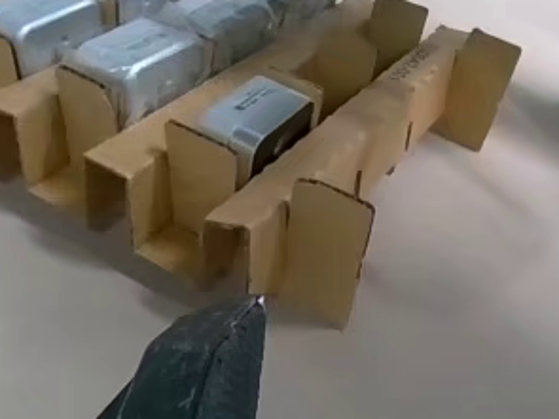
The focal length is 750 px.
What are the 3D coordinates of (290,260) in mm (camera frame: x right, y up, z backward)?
(4, -16, -230)

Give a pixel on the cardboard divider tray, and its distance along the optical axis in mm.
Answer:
(300, 213), 221 mm

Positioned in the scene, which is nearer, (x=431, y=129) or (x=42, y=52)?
(x=42, y=52)

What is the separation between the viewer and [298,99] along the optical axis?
0.827 feet

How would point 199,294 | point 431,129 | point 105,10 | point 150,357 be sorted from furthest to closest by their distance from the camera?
point 431,129
point 105,10
point 199,294
point 150,357

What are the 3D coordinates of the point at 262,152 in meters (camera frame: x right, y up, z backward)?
(-0.005, 0.017, -0.235)

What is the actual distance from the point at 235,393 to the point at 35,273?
15.7 cm

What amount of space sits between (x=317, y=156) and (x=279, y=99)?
0.92 inches

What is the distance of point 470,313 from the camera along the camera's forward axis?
24.1 cm

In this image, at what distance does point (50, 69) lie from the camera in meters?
0.255

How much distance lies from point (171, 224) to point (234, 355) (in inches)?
6.67

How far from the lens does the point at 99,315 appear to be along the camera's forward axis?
218mm

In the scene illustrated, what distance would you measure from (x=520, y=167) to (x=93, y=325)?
0.196 metres

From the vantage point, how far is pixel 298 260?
229mm

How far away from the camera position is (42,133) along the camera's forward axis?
0.248 metres

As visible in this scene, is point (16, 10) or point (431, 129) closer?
point (16, 10)

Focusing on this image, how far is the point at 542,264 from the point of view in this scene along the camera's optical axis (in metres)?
0.268

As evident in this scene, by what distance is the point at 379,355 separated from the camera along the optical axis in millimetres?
220
